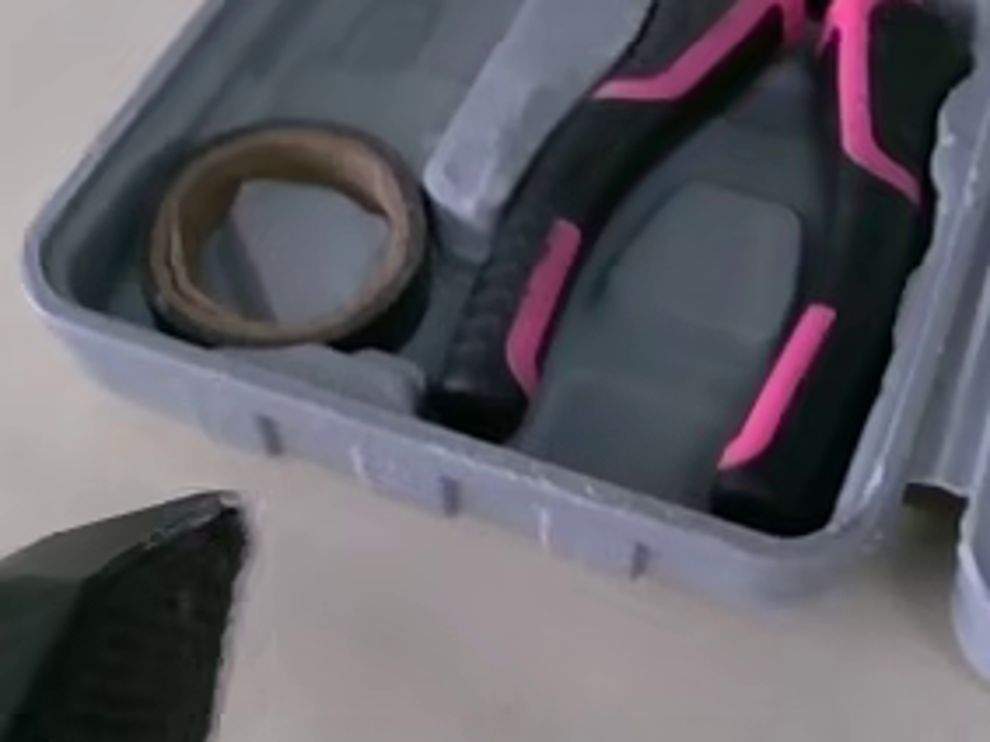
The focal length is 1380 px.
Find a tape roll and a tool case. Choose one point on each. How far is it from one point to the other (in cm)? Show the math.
Tape roll: pixel (176, 246), depth ≈ 19.3 cm
Tool case: pixel (309, 414), depth ≈ 17.3 cm
Gap in the image plane ≈ 3.3 cm
Depth gap = 19.3 − 17.3 = 2.0 cm
Straight-line distance = √(gap in the image plane² + depth gap²) = √(3.3² + 2.0²) = 3.9 cm
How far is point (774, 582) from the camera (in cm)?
16.6
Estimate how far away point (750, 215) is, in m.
0.21
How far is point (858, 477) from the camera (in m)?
0.17
